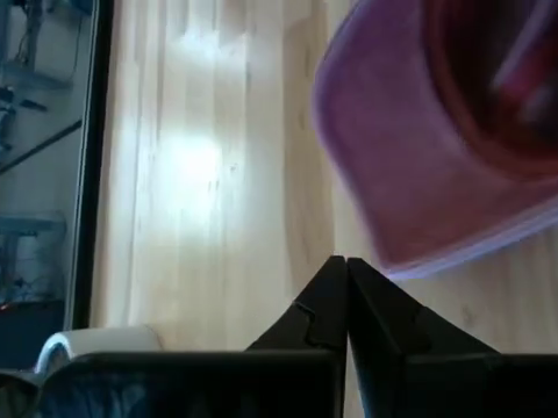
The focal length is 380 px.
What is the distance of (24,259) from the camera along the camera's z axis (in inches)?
115.26

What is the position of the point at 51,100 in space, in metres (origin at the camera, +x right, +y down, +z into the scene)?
(-1.869, -0.899, 3.309)

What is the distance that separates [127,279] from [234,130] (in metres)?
0.22

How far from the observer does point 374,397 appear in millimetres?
74

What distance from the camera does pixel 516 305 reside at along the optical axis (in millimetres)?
171

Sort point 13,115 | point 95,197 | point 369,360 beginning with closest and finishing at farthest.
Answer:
point 369,360, point 95,197, point 13,115

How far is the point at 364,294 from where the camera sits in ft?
0.26

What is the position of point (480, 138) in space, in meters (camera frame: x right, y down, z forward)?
(0.104, -0.036, 0.184)

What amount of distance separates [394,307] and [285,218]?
8.46 inches

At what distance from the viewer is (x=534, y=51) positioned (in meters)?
0.18

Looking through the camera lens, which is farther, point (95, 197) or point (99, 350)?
point (95, 197)

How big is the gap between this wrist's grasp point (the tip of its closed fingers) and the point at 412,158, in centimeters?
11.8

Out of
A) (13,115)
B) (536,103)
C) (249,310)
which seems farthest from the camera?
(13,115)

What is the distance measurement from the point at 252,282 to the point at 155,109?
25.3 centimetres

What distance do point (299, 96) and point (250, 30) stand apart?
0.331 feet

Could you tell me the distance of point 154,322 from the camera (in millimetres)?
389

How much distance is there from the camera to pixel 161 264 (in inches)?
15.49

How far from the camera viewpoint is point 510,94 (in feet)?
0.59

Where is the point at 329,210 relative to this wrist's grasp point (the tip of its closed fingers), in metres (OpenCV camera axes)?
(0.014, -0.019, 0.150)

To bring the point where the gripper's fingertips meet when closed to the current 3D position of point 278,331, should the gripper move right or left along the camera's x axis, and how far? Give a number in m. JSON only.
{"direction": "left", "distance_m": 0.022}

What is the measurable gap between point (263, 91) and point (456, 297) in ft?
0.73

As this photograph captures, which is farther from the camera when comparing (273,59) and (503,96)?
(273,59)

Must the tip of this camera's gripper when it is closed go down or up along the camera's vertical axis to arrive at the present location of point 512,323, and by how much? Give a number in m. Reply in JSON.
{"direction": "down", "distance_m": 0.036}

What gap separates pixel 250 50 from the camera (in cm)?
34.1

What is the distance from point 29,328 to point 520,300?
286.2cm

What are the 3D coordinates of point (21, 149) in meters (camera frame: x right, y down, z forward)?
(-2.295, -0.536, 3.607)
